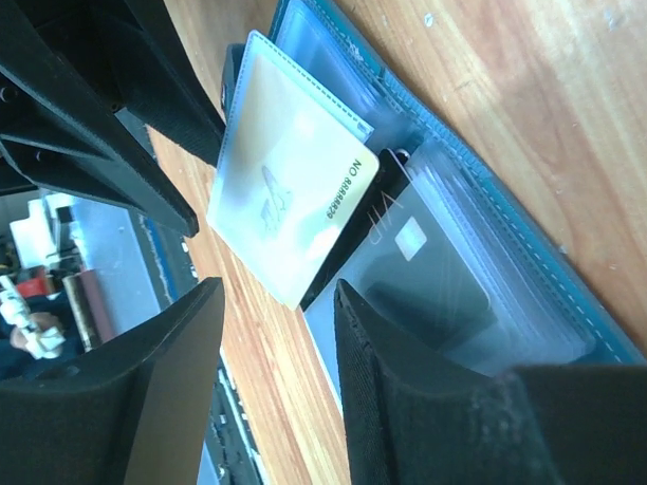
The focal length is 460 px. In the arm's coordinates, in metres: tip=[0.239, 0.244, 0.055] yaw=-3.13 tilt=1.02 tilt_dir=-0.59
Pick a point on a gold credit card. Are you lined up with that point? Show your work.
Gold credit card: at (298, 167)
Where the gripper would land, going straight down: (319, 273)
Gap right in the image ~ -0.006 m
Gap up in the image ~ 0.037 m
Image right, in the arm's axes = (cos(yaw), sin(yaw)) = (cos(-3.13), sin(-3.13)) = (-1.000, -0.012)
Image up, in the arm's axes = (-sin(yaw), cos(yaw)) = (0.012, -1.000)
Move = gap right * image right + gap up * image up = -0.006 * (-1.000, -0.012) + 0.037 * (0.012, -1.000) = (0.006, -0.037) m
New position = tip + move = (0.239, 0.244) + (0.006, -0.037) = (0.245, 0.207) m
Distance to move = sqrt(0.006**2 + (-0.037)**2) = 0.037 m
Lined up (within 0.02 m)? 0.037 >= 0.02, so no
